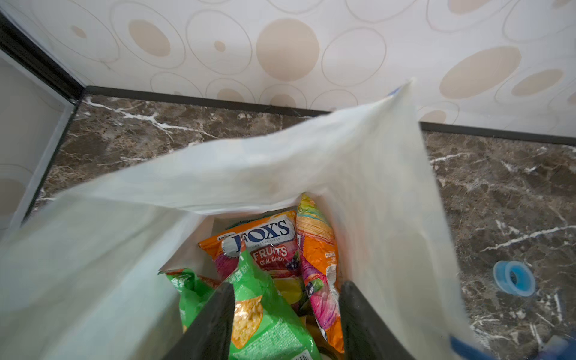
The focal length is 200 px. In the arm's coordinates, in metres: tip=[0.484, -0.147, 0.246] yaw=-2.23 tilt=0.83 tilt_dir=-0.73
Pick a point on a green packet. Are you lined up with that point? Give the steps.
Green packet: at (265, 327)
Going straight down, the gripper lands at: (274, 279)
Offset right in the image: about -0.007 m
Offset up in the image: about -0.028 m
Image right, in the arm's axes = (cos(yaw), sin(yaw)) = (cos(-2.23), sin(-2.23)) = (-0.612, -0.790)
Image up, in the arm's axes = (-sin(yaw), cos(yaw)) = (0.790, -0.612)
Move = offset right * image right + offset up * image up = -0.007 * (-0.612, -0.790) + (-0.028) * (0.790, -0.612) = (-0.018, 0.023) m
Target = tip + move = (0.484, -0.147) + (-0.018, 0.023) = (0.466, -0.124) m
Length of the move = sqrt((-0.018)^2 + 0.023^2) = 0.029 m
Lined up (within 0.02 m)? 0.029 >= 0.02, so no
